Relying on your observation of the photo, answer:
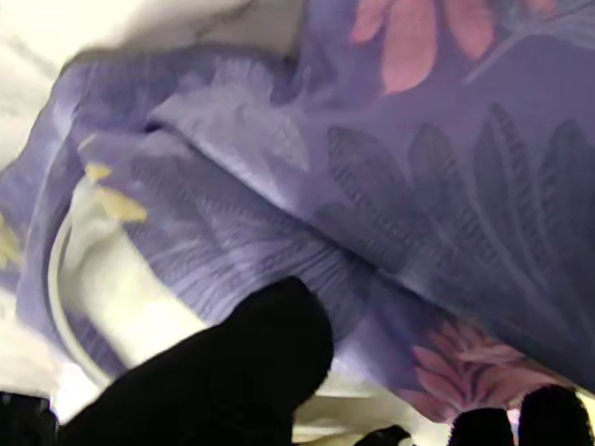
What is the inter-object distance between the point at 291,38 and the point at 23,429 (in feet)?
0.723

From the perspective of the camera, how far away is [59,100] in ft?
0.667

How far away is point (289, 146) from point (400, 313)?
0.157 feet

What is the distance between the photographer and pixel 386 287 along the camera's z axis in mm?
130

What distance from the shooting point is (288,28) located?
16.6 centimetres

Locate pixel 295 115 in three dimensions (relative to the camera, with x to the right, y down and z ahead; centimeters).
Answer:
(0.0, -2.6, 13.5)

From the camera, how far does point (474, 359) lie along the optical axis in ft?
0.409

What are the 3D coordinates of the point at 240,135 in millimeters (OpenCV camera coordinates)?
(-14, -21, 136)

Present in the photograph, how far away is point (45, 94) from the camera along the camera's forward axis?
0.724ft

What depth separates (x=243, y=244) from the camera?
0.441 feet

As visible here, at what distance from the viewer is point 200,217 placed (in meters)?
0.140

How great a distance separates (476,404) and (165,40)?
0.143 metres

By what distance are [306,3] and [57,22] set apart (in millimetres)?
87

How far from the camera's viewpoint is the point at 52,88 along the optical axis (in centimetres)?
20.7

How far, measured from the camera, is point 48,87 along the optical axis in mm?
217

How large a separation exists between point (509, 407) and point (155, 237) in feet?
0.320

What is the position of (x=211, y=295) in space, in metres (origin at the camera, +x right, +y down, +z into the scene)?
(-0.021, 0.018, 0.136)
